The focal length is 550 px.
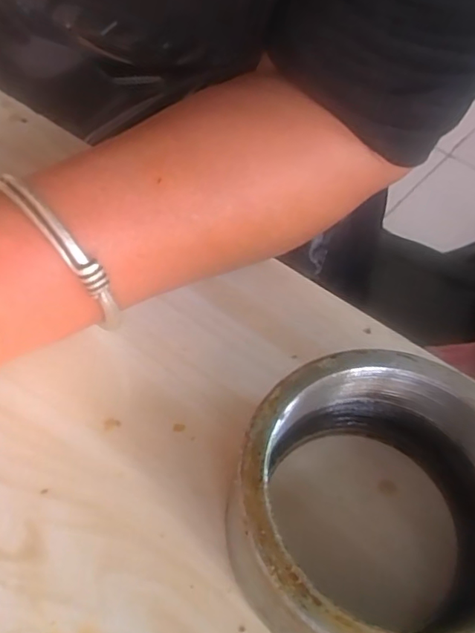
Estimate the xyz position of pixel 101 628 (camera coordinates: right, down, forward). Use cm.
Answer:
(-4.6, 10.6, 17.5)

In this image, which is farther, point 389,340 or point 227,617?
point 389,340

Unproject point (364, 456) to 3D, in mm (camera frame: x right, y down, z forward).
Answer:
(53, 59, 225)

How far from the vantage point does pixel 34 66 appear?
50.8 cm

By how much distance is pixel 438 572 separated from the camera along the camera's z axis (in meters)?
0.201

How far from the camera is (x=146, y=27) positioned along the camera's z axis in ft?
1.017

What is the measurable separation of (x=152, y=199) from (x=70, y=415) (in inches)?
3.67

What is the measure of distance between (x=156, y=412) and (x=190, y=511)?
46mm

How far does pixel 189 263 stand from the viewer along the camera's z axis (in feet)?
0.762

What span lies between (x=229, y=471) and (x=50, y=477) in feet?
0.228

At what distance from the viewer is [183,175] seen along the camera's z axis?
22.1 centimetres

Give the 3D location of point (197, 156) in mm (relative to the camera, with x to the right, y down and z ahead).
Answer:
(-16, -63, 223)

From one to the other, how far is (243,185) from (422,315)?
0.617 metres

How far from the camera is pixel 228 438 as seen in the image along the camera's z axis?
22.5cm

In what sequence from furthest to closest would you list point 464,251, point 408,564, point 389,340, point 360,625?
1. point 464,251
2. point 389,340
3. point 408,564
4. point 360,625

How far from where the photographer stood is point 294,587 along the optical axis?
0.479 feet

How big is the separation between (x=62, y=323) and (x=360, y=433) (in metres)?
0.131

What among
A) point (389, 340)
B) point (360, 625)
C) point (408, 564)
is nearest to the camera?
point (360, 625)

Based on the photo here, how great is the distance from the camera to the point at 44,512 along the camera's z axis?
7.74 inches

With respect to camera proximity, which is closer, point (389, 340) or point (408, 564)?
point (408, 564)

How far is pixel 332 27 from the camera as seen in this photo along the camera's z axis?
21.5 centimetres

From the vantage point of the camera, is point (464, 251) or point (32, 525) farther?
point (464, 251)

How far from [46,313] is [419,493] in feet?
0.535
